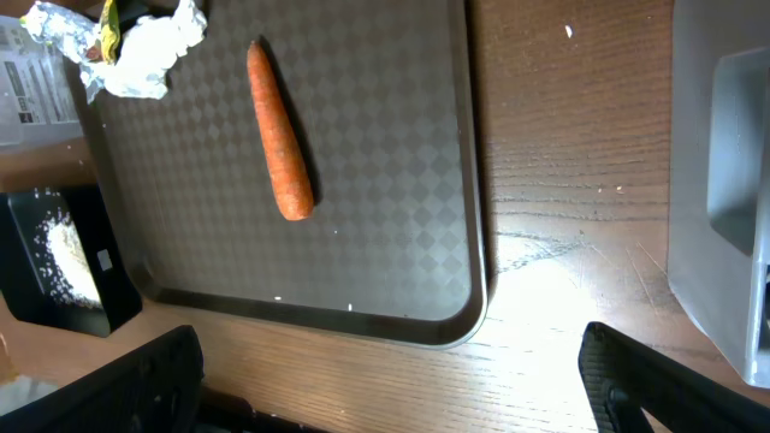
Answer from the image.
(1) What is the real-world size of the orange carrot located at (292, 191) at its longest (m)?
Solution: 0.136
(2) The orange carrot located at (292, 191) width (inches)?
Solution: 0.9
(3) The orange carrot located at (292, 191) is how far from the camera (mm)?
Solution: 297
